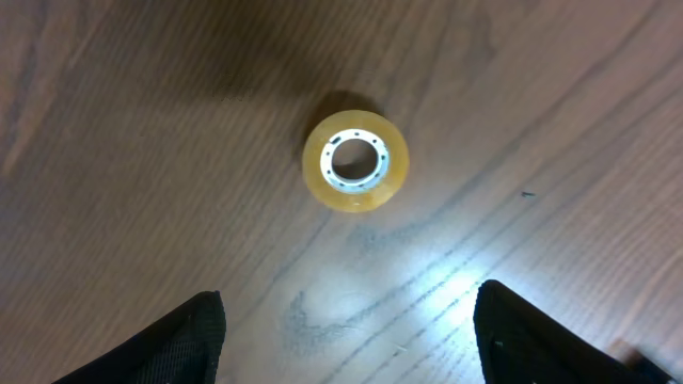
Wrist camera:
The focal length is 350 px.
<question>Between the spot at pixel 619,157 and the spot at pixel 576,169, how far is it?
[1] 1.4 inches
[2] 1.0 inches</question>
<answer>[2] 1.0 inches</answer>
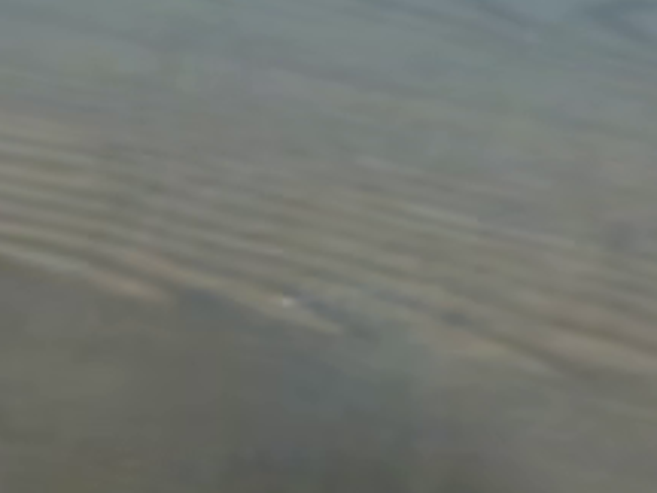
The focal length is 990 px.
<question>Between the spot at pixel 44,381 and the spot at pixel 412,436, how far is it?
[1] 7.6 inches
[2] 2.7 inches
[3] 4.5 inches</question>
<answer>[3] 4.5 inches</answer>
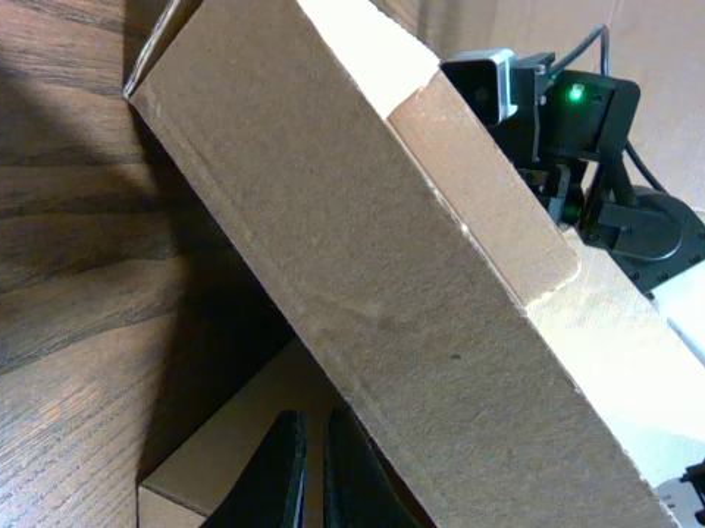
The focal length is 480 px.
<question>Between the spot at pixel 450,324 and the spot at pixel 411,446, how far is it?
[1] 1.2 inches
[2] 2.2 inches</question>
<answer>[1] 1.2 inches</answer>
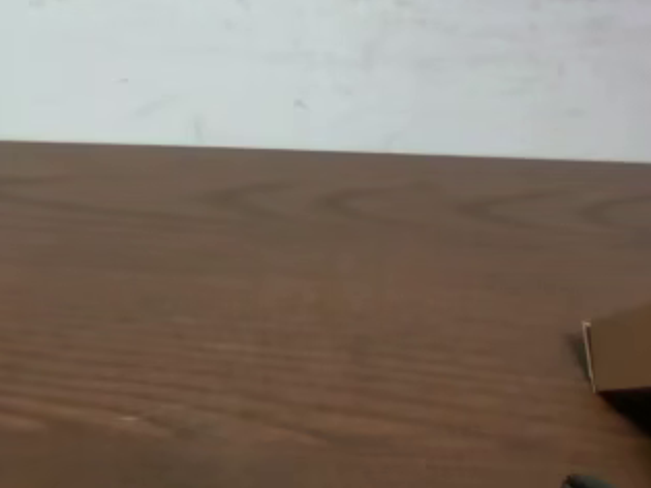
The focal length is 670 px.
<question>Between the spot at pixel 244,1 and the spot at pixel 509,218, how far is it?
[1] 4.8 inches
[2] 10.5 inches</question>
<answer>[2] 10.5 inches</answer>
